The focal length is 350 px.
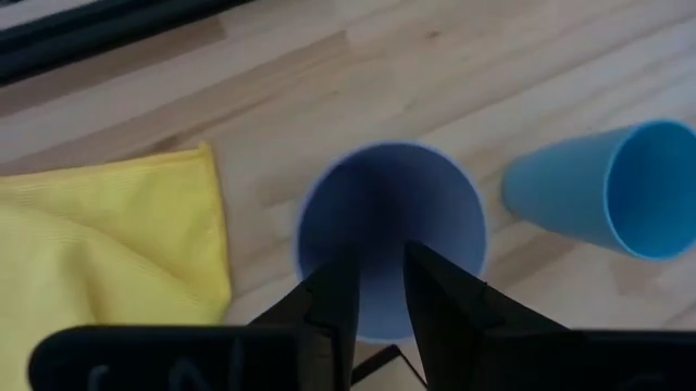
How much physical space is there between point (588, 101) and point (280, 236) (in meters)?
0.282

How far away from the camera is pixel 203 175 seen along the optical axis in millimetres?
232

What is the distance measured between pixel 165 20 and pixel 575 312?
390 millimetres

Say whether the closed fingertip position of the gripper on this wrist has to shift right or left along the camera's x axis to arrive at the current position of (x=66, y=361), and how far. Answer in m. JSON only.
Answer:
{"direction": "left", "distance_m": 0.039}

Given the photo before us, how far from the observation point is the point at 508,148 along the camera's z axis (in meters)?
0.285

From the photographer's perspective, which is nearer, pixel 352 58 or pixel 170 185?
pixel 170 185

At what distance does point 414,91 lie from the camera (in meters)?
0.265

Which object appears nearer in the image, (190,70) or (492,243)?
(190,70)

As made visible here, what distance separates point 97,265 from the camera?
207 millimetres

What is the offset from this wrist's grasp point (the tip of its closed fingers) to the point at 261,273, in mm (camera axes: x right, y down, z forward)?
(-73, 33, 138)

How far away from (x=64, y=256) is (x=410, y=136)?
23.4cm

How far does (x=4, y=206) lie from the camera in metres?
0.195

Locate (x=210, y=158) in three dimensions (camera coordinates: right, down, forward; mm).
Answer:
(-93, -27, 233)

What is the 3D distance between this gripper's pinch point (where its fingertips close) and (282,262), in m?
0.155

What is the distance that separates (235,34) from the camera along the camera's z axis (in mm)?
235

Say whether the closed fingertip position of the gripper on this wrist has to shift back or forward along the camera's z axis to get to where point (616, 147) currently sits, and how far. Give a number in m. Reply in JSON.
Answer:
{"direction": "forward", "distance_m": 0.075}

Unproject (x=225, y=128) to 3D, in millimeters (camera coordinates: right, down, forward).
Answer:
(-84, -48, 238)

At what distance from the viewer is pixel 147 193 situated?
0.738 feet

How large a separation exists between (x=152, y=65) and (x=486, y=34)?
0.245m

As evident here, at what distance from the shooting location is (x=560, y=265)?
0.302 meters

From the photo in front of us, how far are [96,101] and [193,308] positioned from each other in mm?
145

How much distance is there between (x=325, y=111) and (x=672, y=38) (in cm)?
32.7

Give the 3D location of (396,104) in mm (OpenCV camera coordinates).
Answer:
(34, -71, 263)

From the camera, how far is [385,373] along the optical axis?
27.2 cm

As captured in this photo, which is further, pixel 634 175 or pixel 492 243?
pixel 492 243
